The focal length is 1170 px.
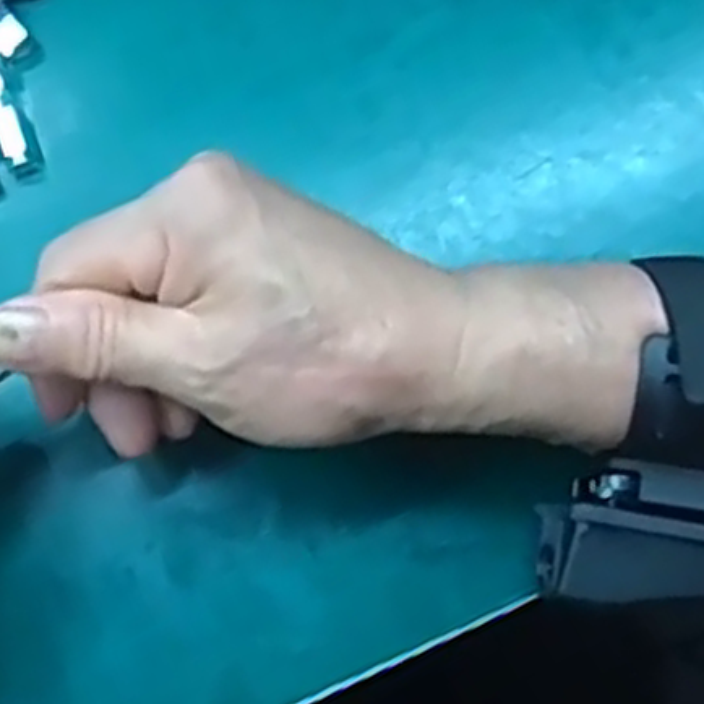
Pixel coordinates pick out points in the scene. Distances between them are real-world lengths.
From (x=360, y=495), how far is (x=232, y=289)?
9.8 centimetres

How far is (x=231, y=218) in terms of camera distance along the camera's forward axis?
0.30 metres

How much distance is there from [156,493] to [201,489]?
14 mm

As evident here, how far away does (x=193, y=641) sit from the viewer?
0.37 m

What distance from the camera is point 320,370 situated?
307 mm

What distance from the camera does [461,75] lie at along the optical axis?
1.328 ft

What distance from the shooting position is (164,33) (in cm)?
41.1

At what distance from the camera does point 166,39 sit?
0.41 m

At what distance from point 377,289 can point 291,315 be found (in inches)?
0.99

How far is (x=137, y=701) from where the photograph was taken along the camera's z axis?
0.37 metres

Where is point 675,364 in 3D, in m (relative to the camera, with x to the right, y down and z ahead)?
(0.085, 0.002, 0.315)

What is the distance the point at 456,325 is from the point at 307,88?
0.13 meters

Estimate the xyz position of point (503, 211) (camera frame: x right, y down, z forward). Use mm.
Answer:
(51, -48, 397)

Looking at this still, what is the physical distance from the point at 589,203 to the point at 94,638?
21.1 cm

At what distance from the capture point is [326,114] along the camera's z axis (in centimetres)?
40.5

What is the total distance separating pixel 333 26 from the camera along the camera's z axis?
411 millimetres

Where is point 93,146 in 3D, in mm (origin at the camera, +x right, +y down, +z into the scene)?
(-91, -72, 403)

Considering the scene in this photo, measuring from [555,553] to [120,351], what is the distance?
0.14m
